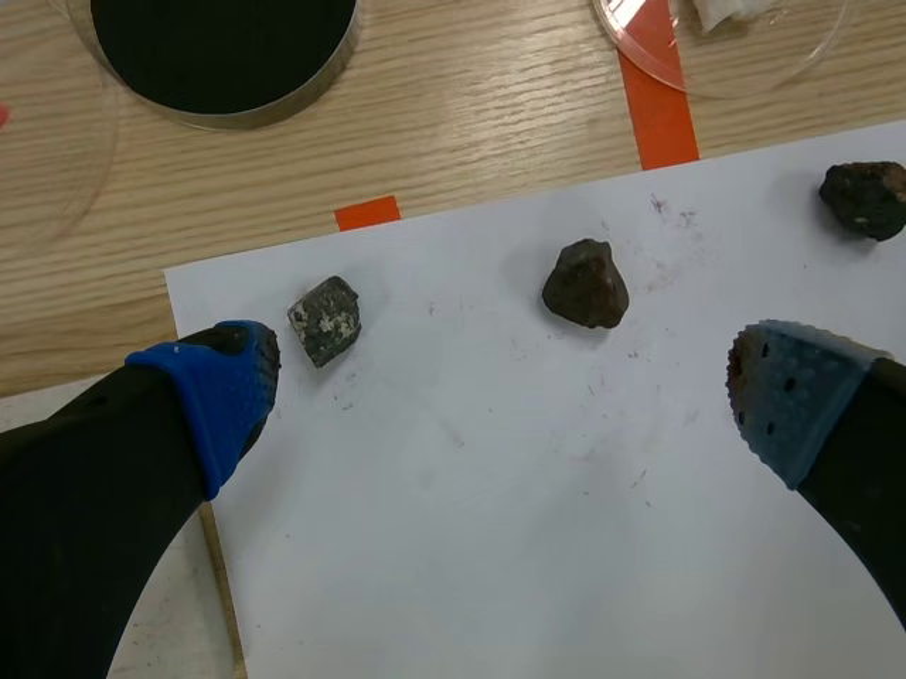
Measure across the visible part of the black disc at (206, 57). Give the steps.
Actual size ≈ 7.1 cm
Edge pixels: (106, 57), (330, 57)
Apparent size = 330 - 106 = 224 px
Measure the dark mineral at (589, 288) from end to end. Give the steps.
Actual size ≈ 2.5 cm
Edge pixels: (573, 321), (610, 248)
Apparent size = √((610 - 573)² + (321 - 248)²) = 82 px
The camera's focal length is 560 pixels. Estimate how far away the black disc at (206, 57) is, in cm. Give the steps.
Distance from the camera = focal length × actual size / apparent size = 560 × 7.1 / 224 = 17.8 cm
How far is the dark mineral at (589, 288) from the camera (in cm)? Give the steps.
Distance from the camera = focal length × actual size / apparent size = 560 × 2.5 / 82 = 17.1 cm
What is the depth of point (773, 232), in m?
0.186
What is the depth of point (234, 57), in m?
0.172
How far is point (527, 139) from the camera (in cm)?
18.3
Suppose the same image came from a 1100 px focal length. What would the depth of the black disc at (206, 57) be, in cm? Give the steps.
Distance from the camera = focal length × actual size / apparent size = 1100 × 7.1 / 224 = 34.9 cm
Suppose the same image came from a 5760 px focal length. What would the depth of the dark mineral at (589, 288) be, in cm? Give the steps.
Distance from the camera = focal length × actual size / apparent size = 5760 × 2.5 / 82 = 175.6 cm
